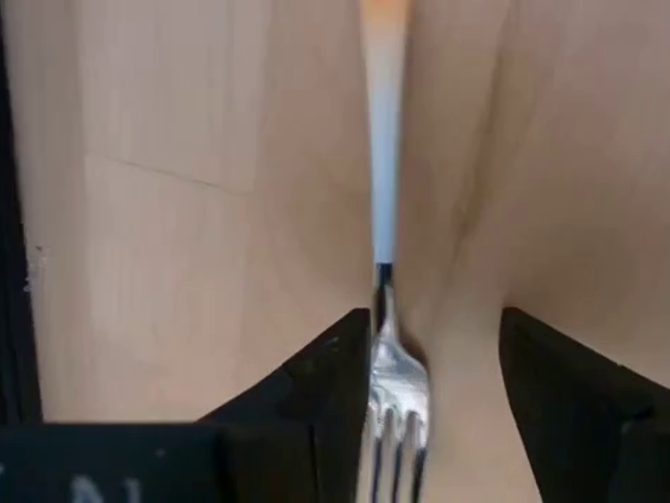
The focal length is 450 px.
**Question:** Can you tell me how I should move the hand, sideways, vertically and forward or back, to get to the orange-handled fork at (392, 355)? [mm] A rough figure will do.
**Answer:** Left 11mm, then down 9mm, then forward 4mm

